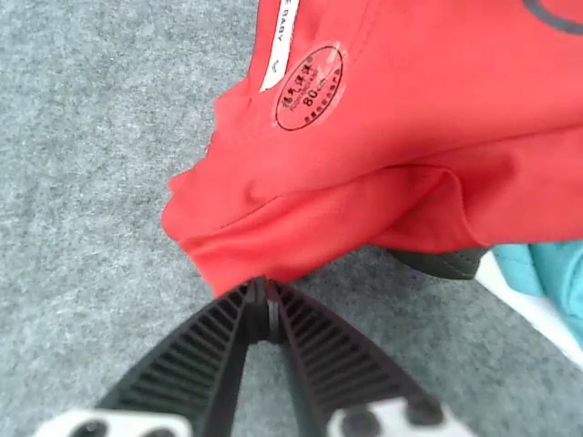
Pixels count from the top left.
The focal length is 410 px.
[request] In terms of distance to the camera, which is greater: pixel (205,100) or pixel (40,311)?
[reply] Pixel (205,100)
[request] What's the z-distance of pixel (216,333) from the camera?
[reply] 104 millimetres
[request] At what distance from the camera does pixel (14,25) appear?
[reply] 183 millimetres
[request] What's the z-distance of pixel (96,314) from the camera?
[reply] 151 millimetres
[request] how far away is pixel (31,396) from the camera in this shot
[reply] 142 millimetres
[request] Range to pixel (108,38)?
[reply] 184 millimetres
